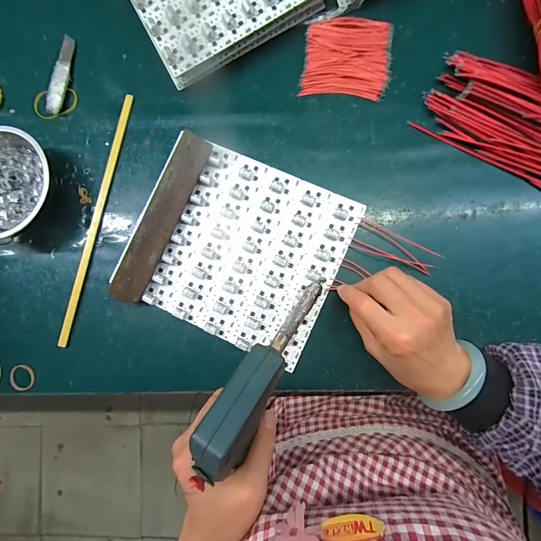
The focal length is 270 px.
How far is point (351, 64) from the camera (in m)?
0.312
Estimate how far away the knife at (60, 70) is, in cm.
34.5
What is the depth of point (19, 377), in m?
0.322
